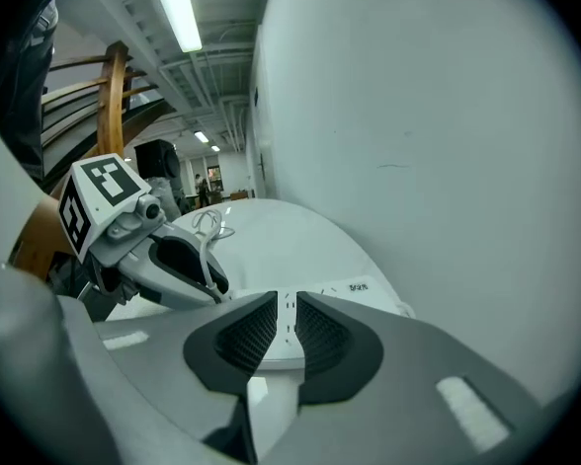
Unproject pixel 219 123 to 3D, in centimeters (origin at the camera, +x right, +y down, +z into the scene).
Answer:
(-169.2, -256.8, 283.1)

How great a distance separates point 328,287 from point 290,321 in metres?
0.061

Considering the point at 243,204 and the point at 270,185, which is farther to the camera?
the point at 270,185

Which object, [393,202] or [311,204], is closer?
[393,202]

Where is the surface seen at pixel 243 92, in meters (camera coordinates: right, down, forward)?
(-0.745, -2.207, 1.728)

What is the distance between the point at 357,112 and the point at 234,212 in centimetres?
59.2

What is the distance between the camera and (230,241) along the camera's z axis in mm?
387

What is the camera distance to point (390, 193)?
0.216 meters

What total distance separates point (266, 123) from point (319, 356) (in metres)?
1.329

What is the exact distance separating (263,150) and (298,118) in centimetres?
104.7

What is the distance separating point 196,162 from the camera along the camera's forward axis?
11.896 feet

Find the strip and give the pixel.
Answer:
(359, 288)

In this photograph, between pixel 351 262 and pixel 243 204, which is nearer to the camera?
pixel 351 262

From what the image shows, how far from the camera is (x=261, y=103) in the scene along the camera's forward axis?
1016 mm

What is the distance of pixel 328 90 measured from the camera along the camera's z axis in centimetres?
26.7

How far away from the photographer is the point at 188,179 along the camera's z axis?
375.3 centimetres

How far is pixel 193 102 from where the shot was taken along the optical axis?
1829 millimetres

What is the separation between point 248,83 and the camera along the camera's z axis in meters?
1.490
